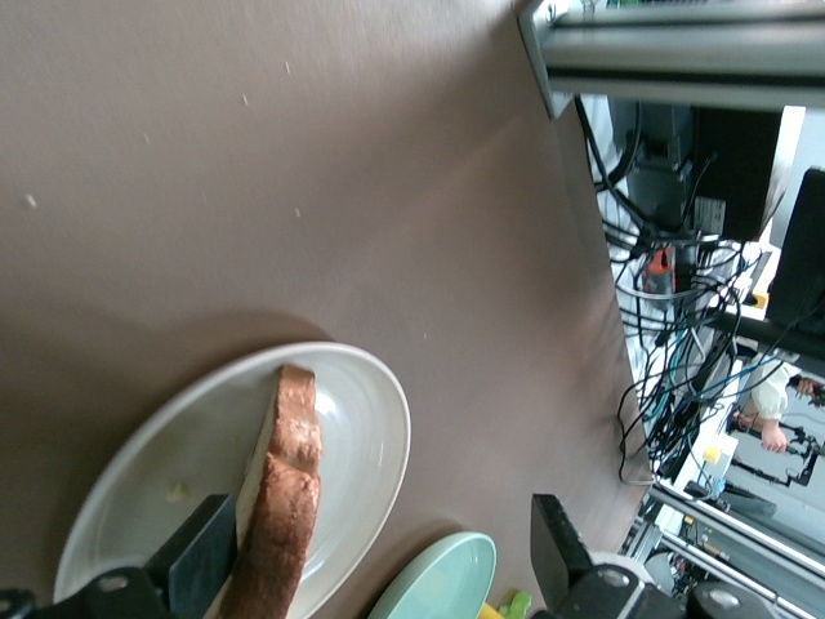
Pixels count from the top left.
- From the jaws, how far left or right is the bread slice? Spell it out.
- Four centimetres left
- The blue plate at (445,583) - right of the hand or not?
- Yes
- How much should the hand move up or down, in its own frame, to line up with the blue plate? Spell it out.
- Twenty-four centimetres down
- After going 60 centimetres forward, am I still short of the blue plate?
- No
